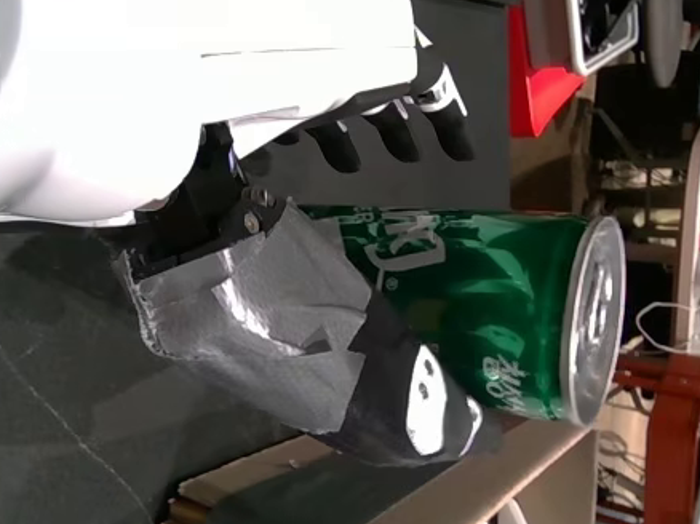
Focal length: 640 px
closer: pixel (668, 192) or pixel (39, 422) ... Pixel (39, 422).
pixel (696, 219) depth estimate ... 50.6 inches.
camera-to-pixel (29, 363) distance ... 6.6 inches.
